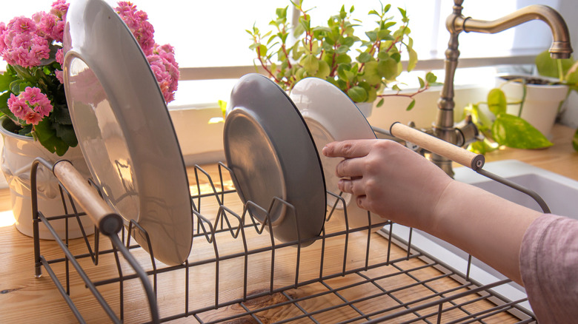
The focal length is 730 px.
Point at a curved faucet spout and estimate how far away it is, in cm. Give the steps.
Pixel: (522, 18)
Edges: (454, 18), (568, 32)
Size in the image = sqrt((568 - 454)^2 + (32 - 18)^2) = 115 px
Physical size ≈ 17.5 cm
Distance from the camera = focal length * physical size / size in the image = 730 * 17.5 / 115 = 111.1 cm
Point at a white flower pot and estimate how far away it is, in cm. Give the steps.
Pixel: (535, 102)
Edges: (498, 86), (557, 112)
Size in the image = sqrt((557 - 498)^2 + (112 - 86)^2) = 64 px
Physical size ≈ 14.1 cm
Distance from the camera = focal length * physical size / size in the image = 730 * 14.1 / 64 = 160.8 cm
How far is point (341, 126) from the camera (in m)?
0.904
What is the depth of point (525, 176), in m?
1.390
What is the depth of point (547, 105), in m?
1.587
